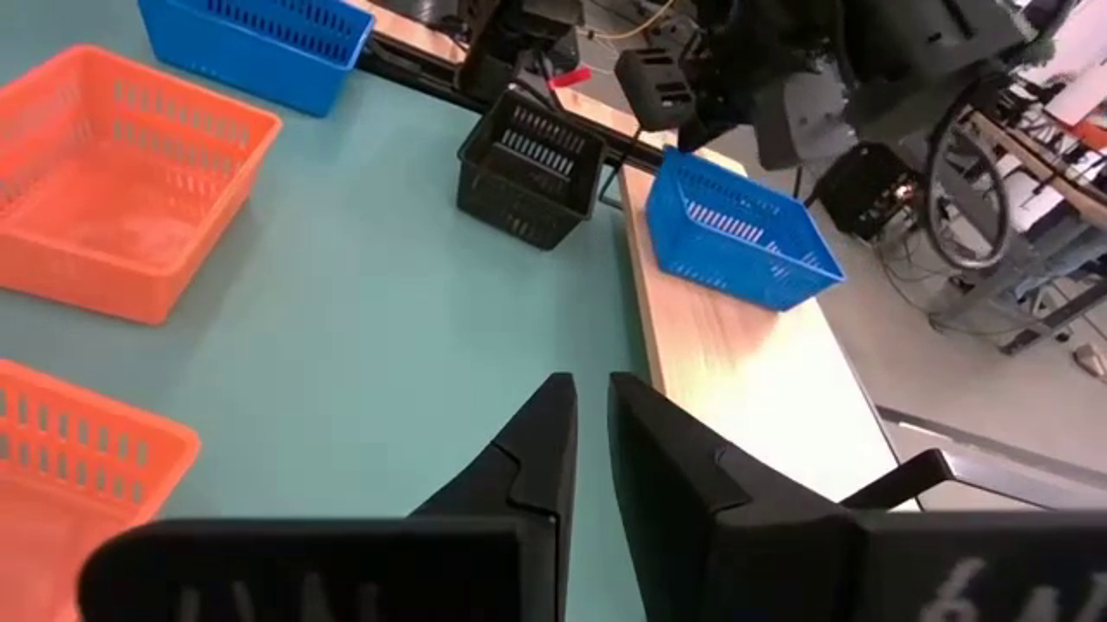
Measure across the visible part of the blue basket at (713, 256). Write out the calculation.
Real size ≈ 17.1 cm
Edge pixels: (647, 201), (843, 275)
Apparent size = √((843 − 647)² + (275 − 201)²) = 210 px
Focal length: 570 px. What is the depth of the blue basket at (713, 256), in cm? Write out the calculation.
Distance = focal length × real size / apparent size = 570 × 17.1 / 210 = 46.4 cm
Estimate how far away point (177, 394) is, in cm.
26.6
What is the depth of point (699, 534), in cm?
6.2
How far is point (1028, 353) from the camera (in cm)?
318.0
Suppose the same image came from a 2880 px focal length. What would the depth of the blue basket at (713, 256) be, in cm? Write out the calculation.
Distance = focal length × real size / apparent size = 2880 × 17.1 / 210 = 234.5 cm
